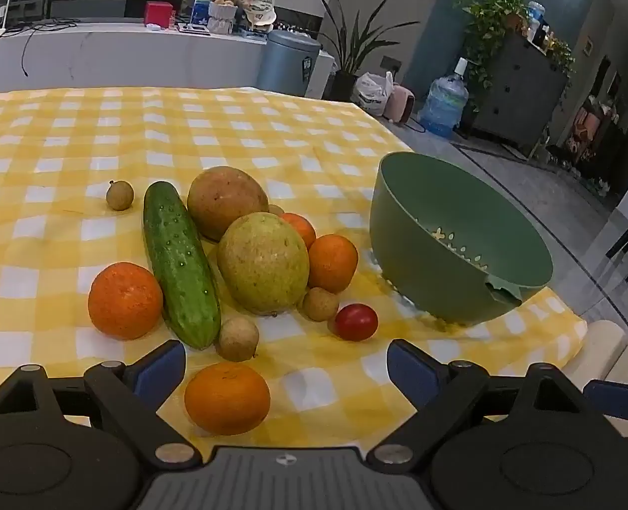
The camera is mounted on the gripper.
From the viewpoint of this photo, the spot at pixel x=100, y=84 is 135 centimetres away.
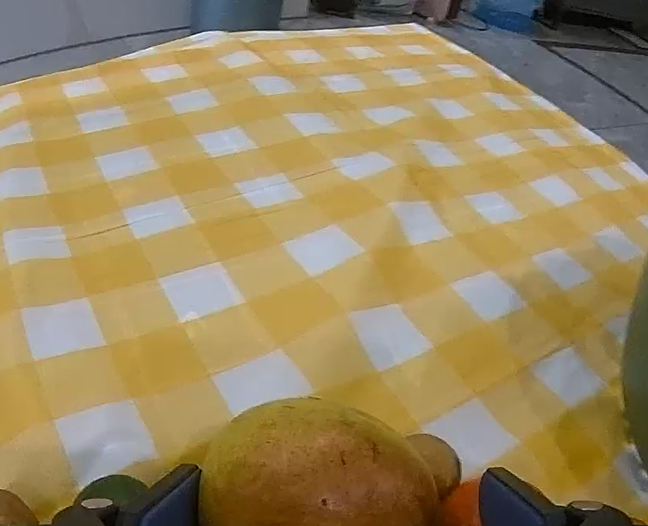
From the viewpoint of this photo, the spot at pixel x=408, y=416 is 21 centimetres away.
